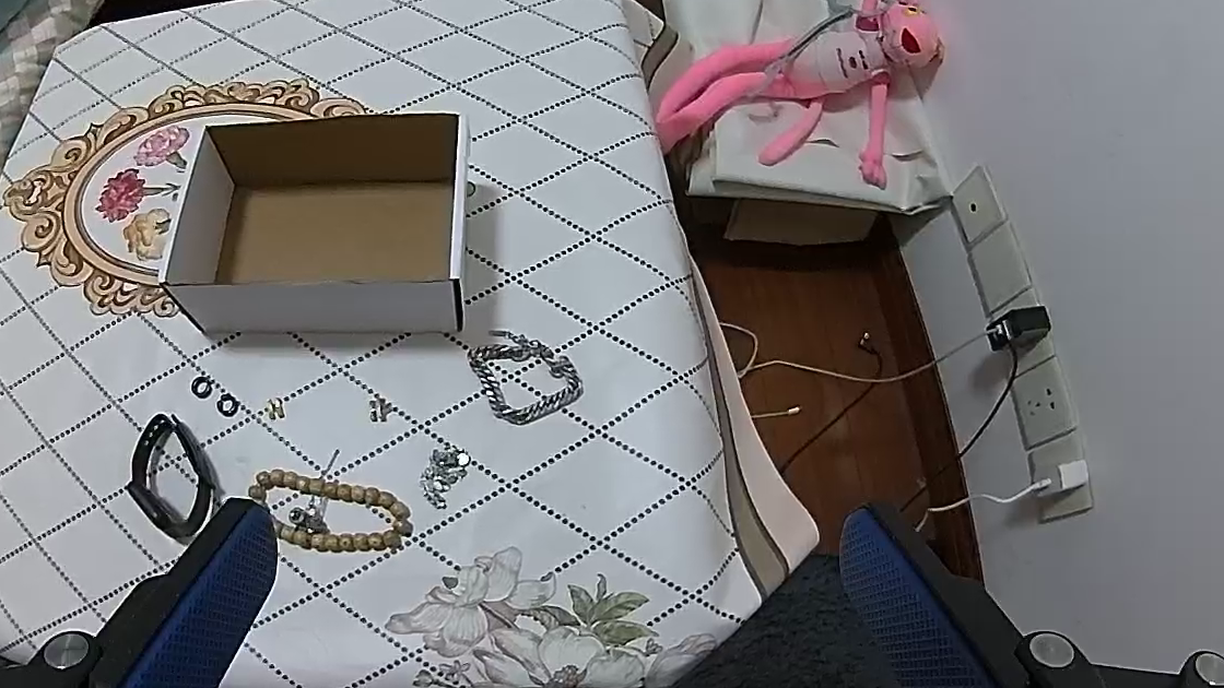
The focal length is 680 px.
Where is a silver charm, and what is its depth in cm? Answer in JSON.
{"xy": [518, 351], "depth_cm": 41.7}
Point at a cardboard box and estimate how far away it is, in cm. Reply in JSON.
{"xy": [330, 223], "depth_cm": 44.3}
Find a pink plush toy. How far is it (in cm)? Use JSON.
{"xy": [894, 35], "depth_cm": 73.8}
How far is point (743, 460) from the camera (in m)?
0.451
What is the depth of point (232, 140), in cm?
41.0
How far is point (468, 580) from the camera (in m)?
0.358
